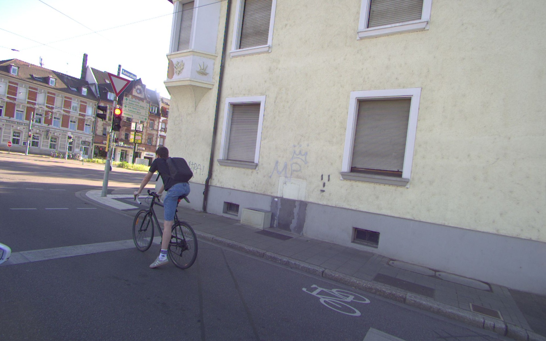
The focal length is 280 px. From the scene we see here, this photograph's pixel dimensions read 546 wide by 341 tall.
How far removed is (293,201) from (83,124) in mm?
59074

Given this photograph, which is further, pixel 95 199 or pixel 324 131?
pixel 95 199

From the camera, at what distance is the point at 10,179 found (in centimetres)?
1152

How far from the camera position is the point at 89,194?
1051cm

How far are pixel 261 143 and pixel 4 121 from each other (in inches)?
2156

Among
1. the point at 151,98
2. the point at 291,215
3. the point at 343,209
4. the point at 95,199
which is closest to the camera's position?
the point at 343,209

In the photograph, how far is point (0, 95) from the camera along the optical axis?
42885mm

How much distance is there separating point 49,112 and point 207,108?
177 feet

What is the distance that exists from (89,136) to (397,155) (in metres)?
61.3

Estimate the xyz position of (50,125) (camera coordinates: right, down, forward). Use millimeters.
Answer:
(-38658, -8764, 48514)

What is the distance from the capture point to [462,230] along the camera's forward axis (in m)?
5.48

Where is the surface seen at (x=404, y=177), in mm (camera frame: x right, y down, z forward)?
(2851, -8, 6123)

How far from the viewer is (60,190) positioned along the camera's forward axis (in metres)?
10.5

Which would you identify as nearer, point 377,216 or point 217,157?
point 377,216

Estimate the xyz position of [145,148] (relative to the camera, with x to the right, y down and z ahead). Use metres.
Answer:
(-29.35, -6.52, 63.97)

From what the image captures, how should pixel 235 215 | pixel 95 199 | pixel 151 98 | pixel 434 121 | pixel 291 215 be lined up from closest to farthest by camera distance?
pixel 434 121 < pixel 291 215 < pixel 235 215 < pixel 95 199 < pixel 151 98

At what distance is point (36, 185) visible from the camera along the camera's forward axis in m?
10.9

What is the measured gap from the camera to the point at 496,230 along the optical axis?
527 centimetres

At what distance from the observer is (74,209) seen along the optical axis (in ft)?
24.8

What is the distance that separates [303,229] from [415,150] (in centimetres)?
314

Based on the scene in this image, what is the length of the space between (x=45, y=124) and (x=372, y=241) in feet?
192

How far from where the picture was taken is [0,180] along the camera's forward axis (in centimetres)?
1068

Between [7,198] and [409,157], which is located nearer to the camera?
[409,157]
